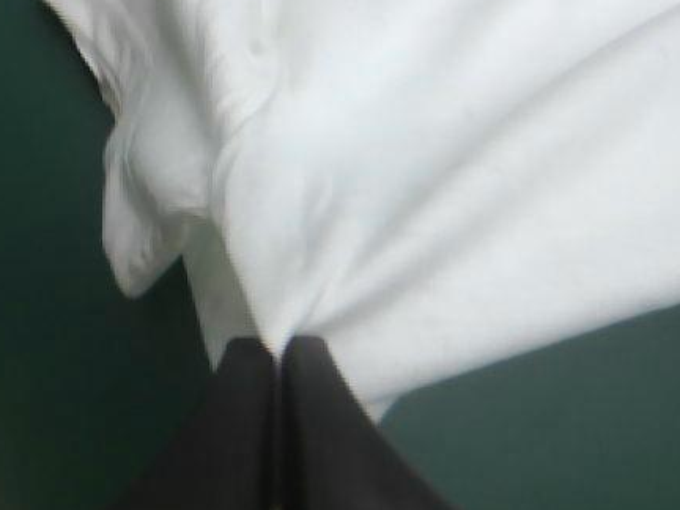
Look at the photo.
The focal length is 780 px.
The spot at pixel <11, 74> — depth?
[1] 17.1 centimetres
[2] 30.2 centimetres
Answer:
2
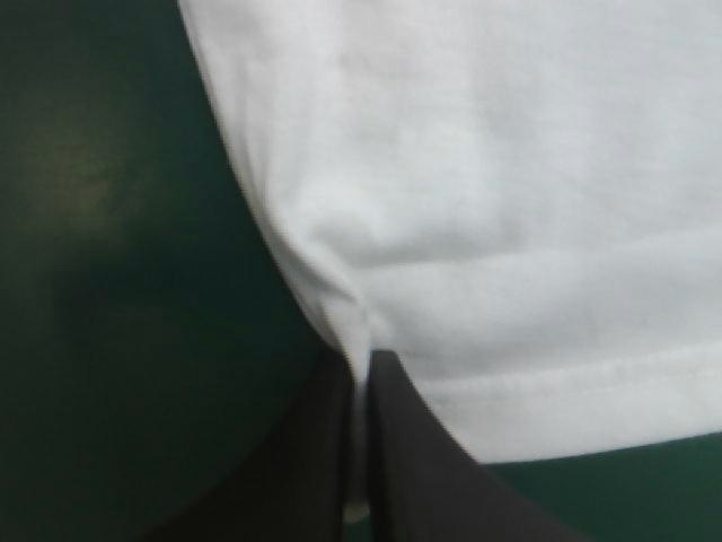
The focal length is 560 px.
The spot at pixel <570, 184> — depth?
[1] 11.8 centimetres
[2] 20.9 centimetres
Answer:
1
